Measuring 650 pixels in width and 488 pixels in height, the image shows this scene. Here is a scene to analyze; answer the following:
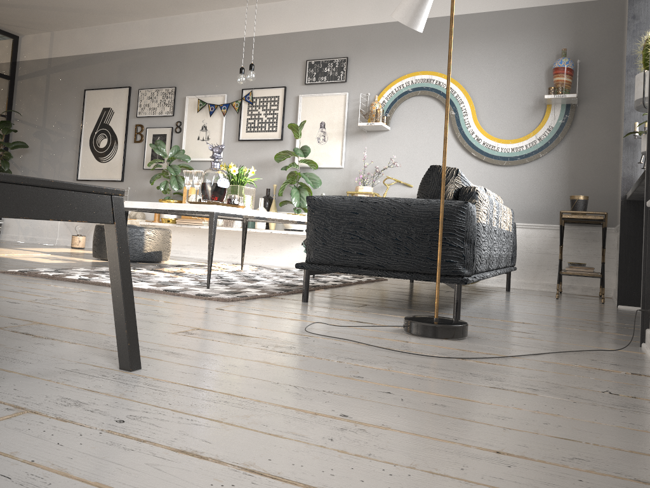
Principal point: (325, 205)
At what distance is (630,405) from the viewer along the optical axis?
141 cm

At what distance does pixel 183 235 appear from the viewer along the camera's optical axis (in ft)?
22.1

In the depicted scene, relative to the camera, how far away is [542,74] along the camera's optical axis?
518cm

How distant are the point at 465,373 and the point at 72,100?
24.6 feet

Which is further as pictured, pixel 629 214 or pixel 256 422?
pixel 629 214

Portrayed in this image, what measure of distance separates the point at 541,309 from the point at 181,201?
434cm

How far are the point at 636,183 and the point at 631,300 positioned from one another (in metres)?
1.12

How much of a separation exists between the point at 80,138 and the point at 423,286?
208 inches

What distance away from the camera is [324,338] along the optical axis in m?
2.04

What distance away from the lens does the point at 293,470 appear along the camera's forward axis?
88cm

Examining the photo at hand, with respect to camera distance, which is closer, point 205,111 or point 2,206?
point 2,206

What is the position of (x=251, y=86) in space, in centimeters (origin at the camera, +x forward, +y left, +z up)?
(650, 86, 138)

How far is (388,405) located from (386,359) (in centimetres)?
47

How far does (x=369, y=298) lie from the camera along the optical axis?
3452mm

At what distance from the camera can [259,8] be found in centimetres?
653

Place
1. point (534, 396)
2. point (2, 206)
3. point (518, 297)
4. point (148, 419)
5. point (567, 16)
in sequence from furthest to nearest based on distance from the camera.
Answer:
point (567, 16)
point (518, 297)
point (534, 396)
point (2, 206)
point (148, 419)

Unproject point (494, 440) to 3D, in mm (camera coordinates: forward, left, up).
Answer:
(1081, -326, -451)

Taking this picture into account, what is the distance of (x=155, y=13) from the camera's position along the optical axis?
704 cm

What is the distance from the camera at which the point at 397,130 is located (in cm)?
572

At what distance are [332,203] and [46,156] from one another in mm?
6298

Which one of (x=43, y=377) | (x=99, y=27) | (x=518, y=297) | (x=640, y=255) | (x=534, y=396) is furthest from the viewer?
(x=99, y=27)

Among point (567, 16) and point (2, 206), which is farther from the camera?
point (567, 16)

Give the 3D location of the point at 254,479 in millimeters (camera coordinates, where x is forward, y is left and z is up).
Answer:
(845, 106, -412)
